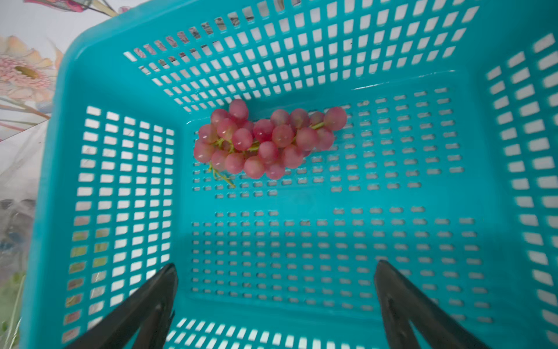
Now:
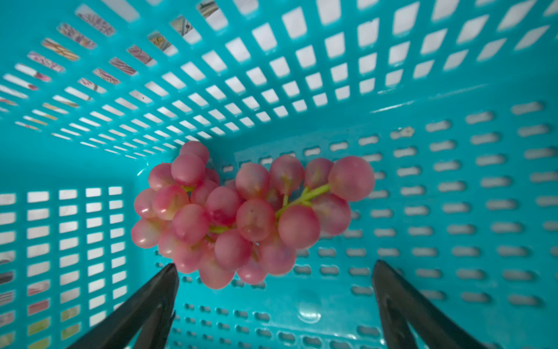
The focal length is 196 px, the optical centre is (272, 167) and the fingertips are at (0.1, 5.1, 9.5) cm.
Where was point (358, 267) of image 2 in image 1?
[335, 176]
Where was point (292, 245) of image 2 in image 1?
[303, 146]
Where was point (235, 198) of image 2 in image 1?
[270, 124]
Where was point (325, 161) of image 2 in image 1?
[321, 113]
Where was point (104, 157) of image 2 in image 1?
[170, 105]
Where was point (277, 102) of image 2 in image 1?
[298, 77]
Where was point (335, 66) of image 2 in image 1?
[332, 59]
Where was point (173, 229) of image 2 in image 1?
[229, 144]
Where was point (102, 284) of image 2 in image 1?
[158, 192]
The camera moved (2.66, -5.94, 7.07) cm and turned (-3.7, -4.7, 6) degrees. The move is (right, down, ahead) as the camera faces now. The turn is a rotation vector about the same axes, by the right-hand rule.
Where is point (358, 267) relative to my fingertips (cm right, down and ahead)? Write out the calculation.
Same point in image 1: (335, 176)
Lens distortion: small
Without the rotation = (335, 176) rotated by (3.7, 4.7, -6) degrees = (353, 156)
Disparity in y = 156 - 267 = -111 px
Pixels from centre = 156 - 167 = -11 px
Depth = (focal length * move down - pixels from centre * move ahead) / disparity = (196 * (-5.94) - (-11) * 7.07) / (-111) = (-1164.24 - (-77.77)) / (-111) = -1086.47 / (-111) = 9.8 cm
Right of the camera ~ 4.3 cm
Down from the camera ~ 4.6 cm
Offset = (right, down, depth) - fingertips = (4.3, 4.6, 9.8) - (0.1, 5.1, 9.5) = (4.2, -0.5, 0.3) cm
Between the fingers? maybe
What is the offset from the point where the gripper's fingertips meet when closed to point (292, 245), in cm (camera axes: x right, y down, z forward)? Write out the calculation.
Same point in image 1: (303, 146)
Lens distortion: small
Without the rotation = (303, 146) rotated by (3.7, 4.7, -6) degrees = (317, 129)
Disparity in y = 129 - 245 = -116 px
Pixels from centre = 129 - 167 = -38 px
Depth = (focal length * move down - pixels from centre * move ahead) / disparity = (196 * (-5.94) - (-38) * 7.07) / (-116) = (-1164.24 - (-268.66)) / (-116) = -895.58 / (-116) = 7.7 cm
Right of the camera ~ 0.8 cm
Down from the camera ~ 2.9 cm
Offset = (right, down, depth) - fingertips = (0.8, 2.9, 7.7) - (0.1, 5.1, 9.5) = (0.7, -2.2, -1.8) cm
Between the fingers? no
